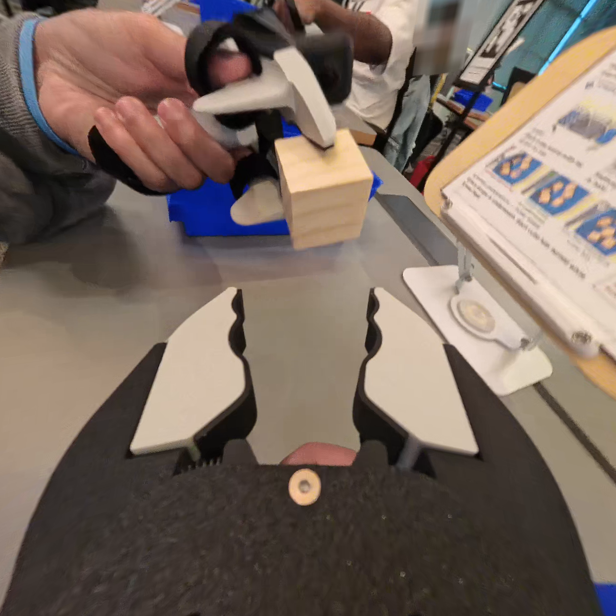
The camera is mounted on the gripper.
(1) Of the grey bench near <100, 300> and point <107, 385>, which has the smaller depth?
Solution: It's point <107, 385>.
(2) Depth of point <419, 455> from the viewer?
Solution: I'd say 6.1 centimetres.
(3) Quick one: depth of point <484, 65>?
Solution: The camera is 87.4 centimetres from point <484, 65>.
